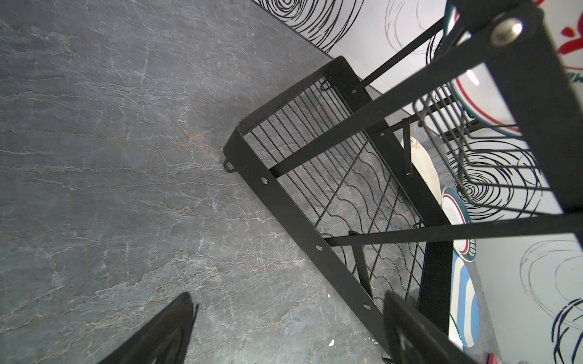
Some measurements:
Counting only the direction the gripper points, the dish rack at (290,213) is ahead of the jaw tips by 13 centimeters.
